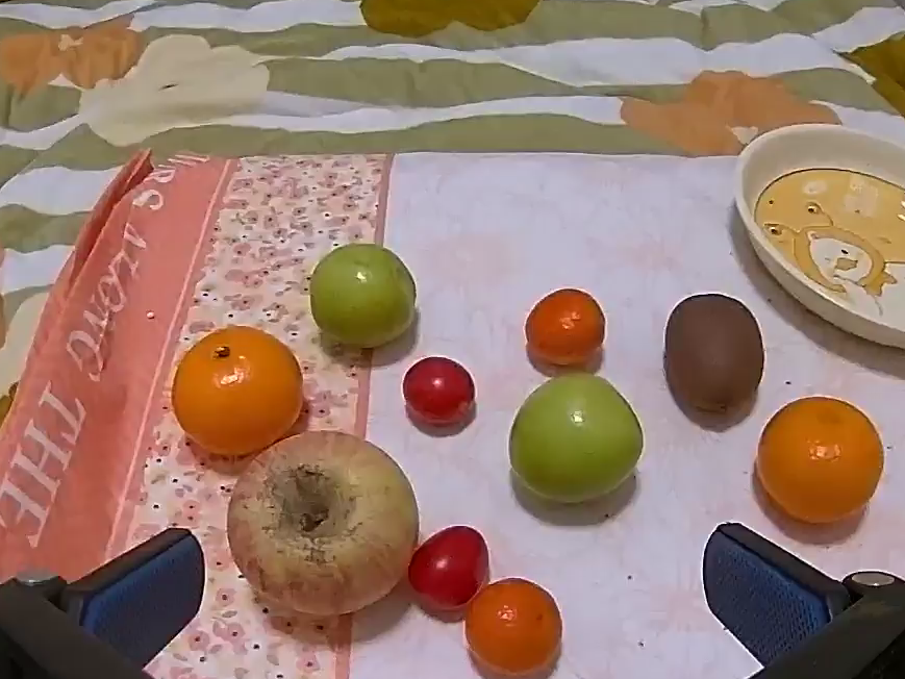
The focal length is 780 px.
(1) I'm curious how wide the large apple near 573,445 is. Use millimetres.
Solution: Maybe 55 millimetres.
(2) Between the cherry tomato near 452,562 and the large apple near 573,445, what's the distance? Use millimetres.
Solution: Roughly 68 millimetres in a straight line.
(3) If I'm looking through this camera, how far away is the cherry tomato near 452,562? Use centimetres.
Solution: 29.6 centimetres, roughly.
